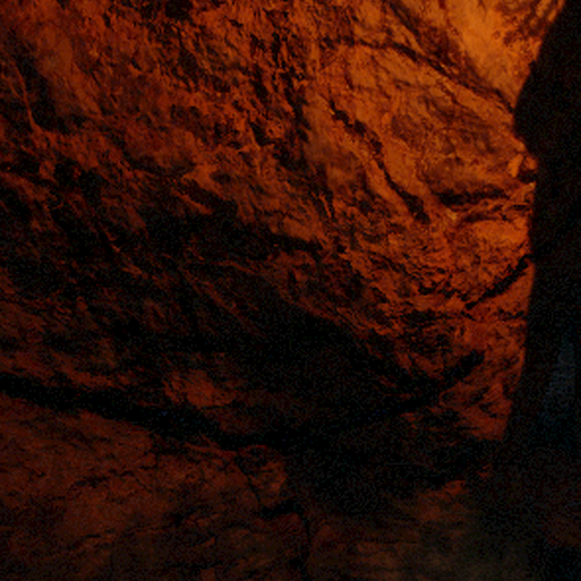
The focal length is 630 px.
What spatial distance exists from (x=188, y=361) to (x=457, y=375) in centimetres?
97

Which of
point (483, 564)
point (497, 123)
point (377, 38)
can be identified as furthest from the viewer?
point (483, 564)

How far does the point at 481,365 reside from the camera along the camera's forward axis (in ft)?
7.48

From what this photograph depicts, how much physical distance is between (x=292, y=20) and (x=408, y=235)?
0.69 m

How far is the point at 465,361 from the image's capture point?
88.4 inches

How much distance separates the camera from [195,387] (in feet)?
7.51

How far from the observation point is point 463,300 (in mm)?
2142

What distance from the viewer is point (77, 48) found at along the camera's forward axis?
1.78 m

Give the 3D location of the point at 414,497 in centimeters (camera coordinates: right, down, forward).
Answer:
(55, 92, 268)

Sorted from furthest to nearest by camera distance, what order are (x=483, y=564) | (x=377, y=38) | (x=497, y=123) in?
(x=483, y=564) > (x=497, y=123) > (x=377, y=38)

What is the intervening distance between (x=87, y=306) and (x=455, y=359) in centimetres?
128

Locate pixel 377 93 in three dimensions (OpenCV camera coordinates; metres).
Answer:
(0.25, -0.54, 1.84)

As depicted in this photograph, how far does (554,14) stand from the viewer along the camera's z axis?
77.9 inches

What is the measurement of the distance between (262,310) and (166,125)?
641mm

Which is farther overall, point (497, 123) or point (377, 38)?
point (497, 123)

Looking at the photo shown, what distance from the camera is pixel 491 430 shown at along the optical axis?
246 centimetres

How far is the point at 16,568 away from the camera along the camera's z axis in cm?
230

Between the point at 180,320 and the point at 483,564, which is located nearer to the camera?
the point at 180,320

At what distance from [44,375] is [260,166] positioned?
3.47ft

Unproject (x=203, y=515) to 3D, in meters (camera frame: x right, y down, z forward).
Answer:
(-0.35, 0.92, 2.50)

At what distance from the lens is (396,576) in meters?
2.96

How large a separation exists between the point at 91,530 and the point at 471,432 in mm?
1541
